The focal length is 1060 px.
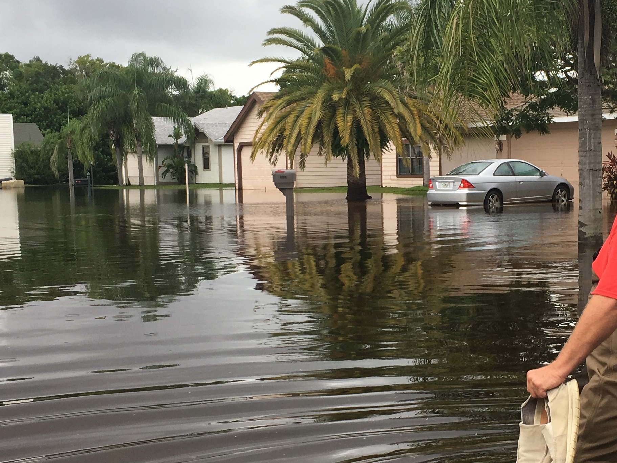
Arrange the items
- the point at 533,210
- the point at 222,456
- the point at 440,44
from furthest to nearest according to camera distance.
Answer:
the point at 533,210
the point at 440,44
the point at 222,456

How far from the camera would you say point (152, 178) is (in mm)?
69229

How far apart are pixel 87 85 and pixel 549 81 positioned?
49760mm

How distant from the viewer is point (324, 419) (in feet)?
20.5

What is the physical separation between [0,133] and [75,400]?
72905 millimetres

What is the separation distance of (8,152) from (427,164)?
4145 cm

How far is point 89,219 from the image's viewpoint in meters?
29.7

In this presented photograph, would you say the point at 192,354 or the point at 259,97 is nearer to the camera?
the point at 192,354

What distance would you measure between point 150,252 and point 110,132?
150ft

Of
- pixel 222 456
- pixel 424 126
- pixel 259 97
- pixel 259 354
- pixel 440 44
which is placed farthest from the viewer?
pixel 259 97

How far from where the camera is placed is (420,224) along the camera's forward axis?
24.4m

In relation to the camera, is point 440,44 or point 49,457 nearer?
point 49,457

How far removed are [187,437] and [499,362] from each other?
2.80 metres

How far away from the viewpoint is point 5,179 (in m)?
76.3

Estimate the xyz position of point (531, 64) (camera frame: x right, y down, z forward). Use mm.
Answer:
(2705, -2024, 12772)

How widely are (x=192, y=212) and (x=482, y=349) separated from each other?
24.9 m

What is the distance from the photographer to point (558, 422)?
378 cm

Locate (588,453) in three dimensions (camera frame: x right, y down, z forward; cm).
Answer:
(104, 82, 381)

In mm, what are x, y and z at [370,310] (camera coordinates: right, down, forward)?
(628, 796, 10621)

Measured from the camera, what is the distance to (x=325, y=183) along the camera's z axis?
182 ft

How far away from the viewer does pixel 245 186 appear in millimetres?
58941

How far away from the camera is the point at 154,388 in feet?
24.0

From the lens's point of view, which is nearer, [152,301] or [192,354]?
[192,354]
